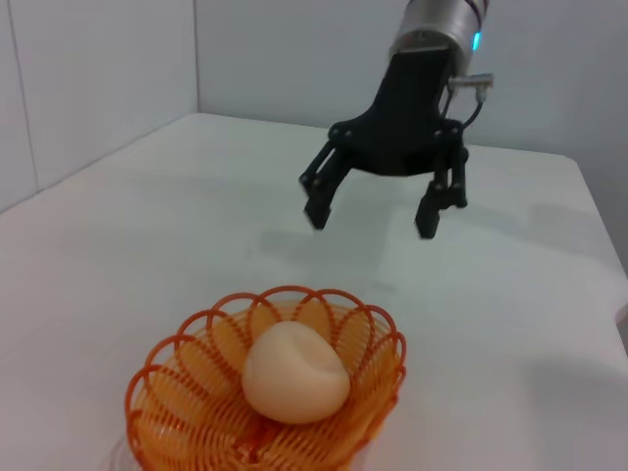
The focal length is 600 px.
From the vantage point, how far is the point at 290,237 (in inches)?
22.98

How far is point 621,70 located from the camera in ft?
2.629

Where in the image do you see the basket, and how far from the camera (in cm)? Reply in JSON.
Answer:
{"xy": [176, 393], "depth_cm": 33.3}

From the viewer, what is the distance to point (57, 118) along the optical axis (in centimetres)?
65.1

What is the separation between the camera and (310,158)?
2.627 feet

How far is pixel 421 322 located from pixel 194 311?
0.576ft

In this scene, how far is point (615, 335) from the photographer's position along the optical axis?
18.52 inches

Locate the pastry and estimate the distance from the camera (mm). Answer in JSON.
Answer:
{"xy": [293, 373], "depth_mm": 333}

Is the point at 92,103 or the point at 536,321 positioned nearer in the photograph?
the point at 536,321

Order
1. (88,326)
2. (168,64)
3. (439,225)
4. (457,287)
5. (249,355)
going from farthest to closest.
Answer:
(168,64)
(439,225)
(457,287)
(88,326)
(249,355)

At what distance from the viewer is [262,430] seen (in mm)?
343

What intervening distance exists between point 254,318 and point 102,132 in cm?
44.1

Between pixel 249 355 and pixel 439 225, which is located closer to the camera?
pixel 249 355

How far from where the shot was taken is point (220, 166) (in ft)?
2.463

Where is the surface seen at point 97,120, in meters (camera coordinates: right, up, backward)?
(-0.251, 0.141, -0.720)

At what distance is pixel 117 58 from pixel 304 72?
0.933 ft

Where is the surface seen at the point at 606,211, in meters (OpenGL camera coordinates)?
(0.439, 0.039, -0.887)

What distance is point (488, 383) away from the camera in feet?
1.334

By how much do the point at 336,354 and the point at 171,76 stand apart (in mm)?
624
